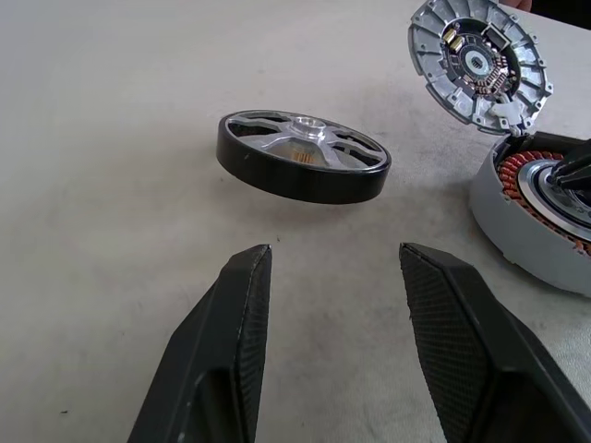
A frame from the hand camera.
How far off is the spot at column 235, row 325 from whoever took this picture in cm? 6
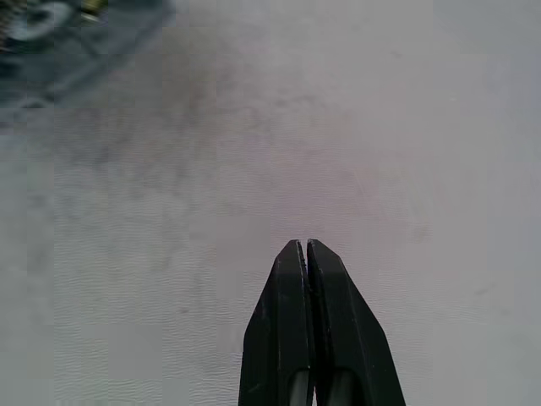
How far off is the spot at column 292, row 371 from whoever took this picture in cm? 6
